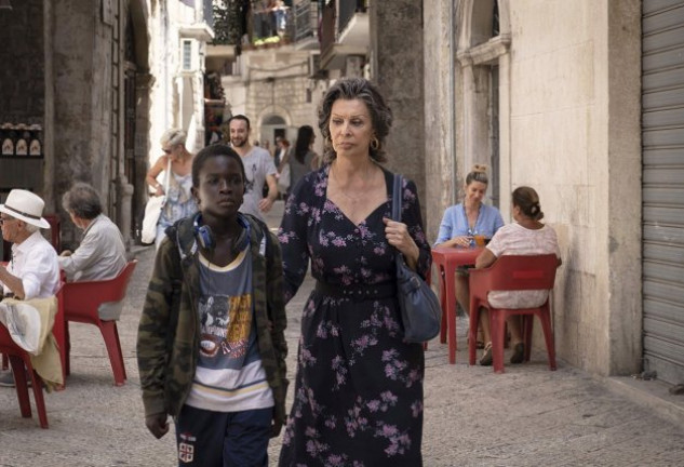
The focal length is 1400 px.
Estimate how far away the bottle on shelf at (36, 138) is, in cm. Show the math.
Edges: (35, 124), (35, 156)
True size: about 34.3 cm
Apparent size = 156 - 124 = 32 px
Depth = focal length * true size / apparent size = 1400 * 34.3 / 32 = 1500.6 cm
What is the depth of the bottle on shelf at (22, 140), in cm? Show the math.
Edges: (23, 124), (22, 156)
True size: about 33.7 cm
Apparent size = sqrt((23 - 22)^2 + (156 - 124)^2) = 32 px
Depth = focal length * true size / apparent size = 1400 * 33.7 / 32 = 1474.4 cm
